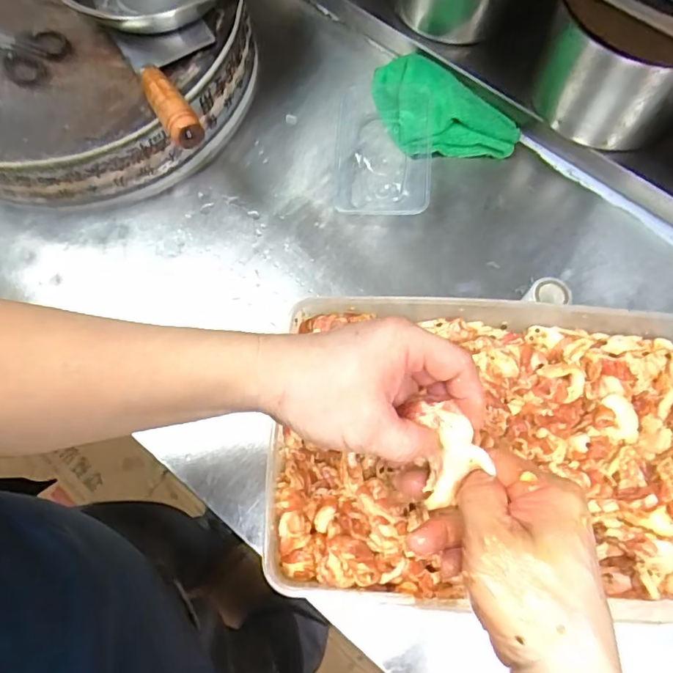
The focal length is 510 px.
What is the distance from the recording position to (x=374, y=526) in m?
0.41

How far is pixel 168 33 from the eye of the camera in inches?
21.90

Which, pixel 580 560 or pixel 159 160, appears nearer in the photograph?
pixel 580 560

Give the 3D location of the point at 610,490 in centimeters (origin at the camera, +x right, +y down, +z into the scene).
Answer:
(23.4, 13.2, 43.1)

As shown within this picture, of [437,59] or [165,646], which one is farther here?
[437,59]

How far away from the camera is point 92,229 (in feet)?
1.92

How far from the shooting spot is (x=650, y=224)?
569 millimetres

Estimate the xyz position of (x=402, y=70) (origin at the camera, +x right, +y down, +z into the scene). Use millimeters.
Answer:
(81, -323, 613)

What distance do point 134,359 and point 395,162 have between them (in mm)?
440

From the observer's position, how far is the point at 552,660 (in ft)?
0.74

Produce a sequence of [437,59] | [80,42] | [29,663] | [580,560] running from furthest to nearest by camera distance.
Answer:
1. [437,59]
2. [80,42]
3. [580,560]
4. [29,663]

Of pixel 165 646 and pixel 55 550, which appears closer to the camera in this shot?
pixel 55 550

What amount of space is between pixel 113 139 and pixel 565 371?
497 millimetres

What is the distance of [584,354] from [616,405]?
0.05m

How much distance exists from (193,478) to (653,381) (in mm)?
436

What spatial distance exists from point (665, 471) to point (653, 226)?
0.29m

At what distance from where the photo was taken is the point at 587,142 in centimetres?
58.2

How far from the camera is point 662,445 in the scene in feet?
1.40

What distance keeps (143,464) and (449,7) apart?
1.18 meters

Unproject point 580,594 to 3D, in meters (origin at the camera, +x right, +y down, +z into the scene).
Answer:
(0.113, 0.119, 0.234)

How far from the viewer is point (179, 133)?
489 millimetres

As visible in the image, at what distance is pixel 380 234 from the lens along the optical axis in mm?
576

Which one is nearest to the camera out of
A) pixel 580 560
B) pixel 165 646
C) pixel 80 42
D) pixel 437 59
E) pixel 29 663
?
pixel 29 663
